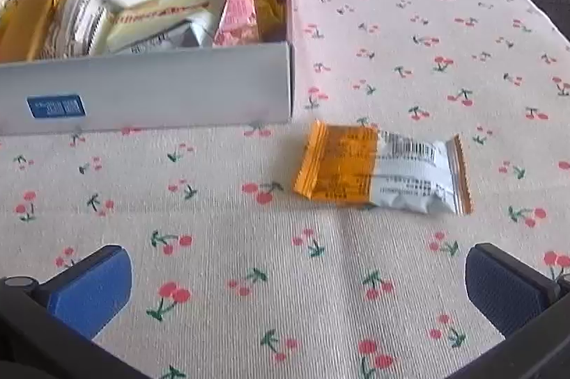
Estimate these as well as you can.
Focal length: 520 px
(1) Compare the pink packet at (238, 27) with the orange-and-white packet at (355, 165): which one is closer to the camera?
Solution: The orange-and-white packet.
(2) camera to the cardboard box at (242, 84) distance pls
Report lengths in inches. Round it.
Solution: 10 in.
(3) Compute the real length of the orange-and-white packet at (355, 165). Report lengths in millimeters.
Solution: 73 mm.
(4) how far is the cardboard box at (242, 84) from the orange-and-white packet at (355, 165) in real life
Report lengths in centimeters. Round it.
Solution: 7 cm.
